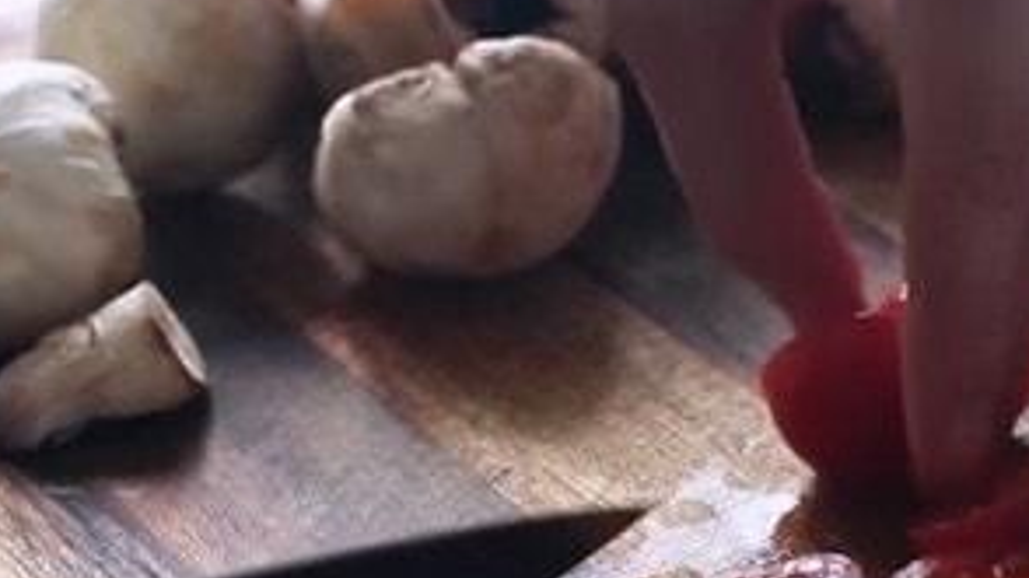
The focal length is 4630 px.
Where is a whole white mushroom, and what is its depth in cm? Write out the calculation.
Position in the image: (470, 159)
Endpoints: (320, 204), (621, 113)
Apparent span = sqrt((621 - 320)**2 + (204 - 113)**2) = 314 px
Physical span ~ 4.2 cm
Depth = focal length * physical span / apparent span = 4630 * 4.2 / 314 = 61.9 cm
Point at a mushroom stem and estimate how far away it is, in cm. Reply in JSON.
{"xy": [96, 373], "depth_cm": 58.7}
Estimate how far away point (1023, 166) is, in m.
0.54
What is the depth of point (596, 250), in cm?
63.4
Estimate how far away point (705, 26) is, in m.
0.54
